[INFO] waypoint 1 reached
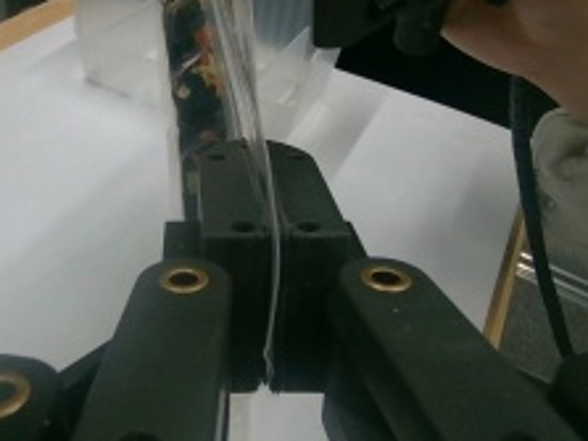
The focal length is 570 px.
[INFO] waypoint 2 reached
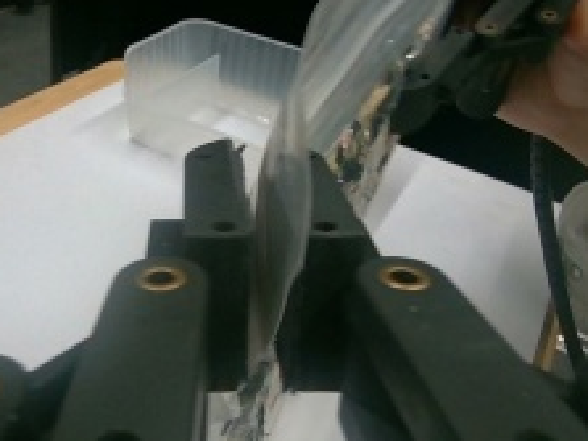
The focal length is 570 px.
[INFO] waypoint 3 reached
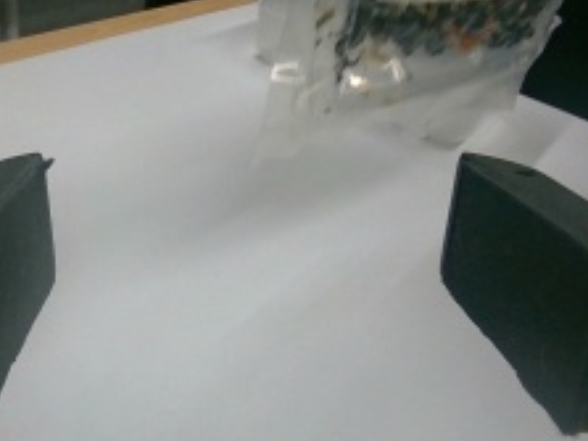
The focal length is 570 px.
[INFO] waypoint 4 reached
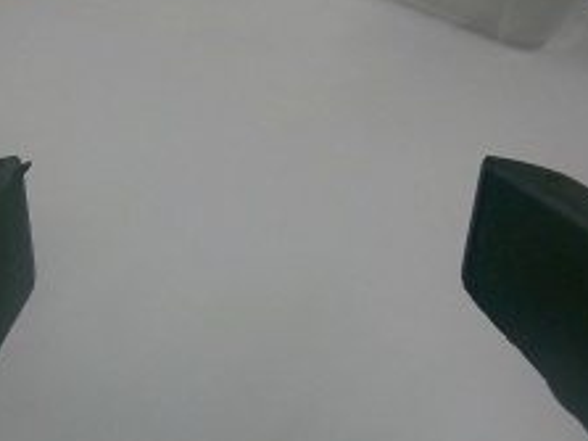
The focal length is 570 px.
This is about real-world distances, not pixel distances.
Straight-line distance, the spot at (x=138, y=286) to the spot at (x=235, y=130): 120 mm.
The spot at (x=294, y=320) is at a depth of 221 mm.
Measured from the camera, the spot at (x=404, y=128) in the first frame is 569 mm away.
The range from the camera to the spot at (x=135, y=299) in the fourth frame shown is 211 mm.
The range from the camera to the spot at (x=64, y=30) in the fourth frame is 353 mm.
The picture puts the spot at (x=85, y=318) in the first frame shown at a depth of 347 mm.
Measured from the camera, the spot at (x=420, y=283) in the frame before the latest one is 352 mm away.
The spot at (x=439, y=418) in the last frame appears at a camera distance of 203 mm.
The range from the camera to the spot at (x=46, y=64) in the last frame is 319 mm.
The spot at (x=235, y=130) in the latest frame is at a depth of 306 mm.
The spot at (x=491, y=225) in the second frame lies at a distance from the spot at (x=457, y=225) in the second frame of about 34 mm.
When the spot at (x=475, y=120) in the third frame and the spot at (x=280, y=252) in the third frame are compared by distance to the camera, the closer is the spot at (x=280, y=252) in the third frame.
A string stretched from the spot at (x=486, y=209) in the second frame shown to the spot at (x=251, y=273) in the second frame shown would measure 523 mm.
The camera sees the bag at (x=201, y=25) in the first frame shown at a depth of 139 mm.
